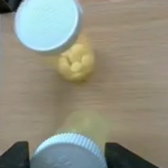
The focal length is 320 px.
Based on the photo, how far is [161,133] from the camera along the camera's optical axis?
159mm

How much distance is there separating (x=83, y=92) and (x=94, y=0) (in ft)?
0.618

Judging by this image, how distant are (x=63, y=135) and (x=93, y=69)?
76mm

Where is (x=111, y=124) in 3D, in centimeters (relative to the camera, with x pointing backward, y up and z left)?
(-16.5, -2.1, -1.4)

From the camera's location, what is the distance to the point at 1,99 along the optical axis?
0.178 meters

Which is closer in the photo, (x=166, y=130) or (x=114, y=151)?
(x=114, y=151)

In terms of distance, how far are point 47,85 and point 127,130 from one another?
0.162ft

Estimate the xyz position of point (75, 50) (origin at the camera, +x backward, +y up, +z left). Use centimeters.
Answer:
(-16.1, 1.7, 0.5)

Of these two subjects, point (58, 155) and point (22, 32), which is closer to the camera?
point (58, 155)

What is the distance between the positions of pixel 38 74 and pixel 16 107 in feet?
0.073

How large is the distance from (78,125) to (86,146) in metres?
0.071

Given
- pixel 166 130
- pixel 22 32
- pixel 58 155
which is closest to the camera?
pixel 58 155

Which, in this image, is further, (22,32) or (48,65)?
(48,65)

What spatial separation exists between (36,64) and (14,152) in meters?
0.094

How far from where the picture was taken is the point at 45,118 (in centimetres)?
17.1

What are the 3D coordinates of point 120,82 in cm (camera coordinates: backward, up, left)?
(-16.8, 0.1, -1.8)

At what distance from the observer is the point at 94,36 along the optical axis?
0.577 feet

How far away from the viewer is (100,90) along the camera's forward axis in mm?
169

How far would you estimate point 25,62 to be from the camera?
18.0 cm

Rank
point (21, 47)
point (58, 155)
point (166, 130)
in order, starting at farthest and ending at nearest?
1. point (21, 47)
2. point (166, 130)
3. point (58, 155)

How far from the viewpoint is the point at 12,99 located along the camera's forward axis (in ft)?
0.580

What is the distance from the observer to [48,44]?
12.3 cm

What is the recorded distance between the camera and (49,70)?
6.95 inches
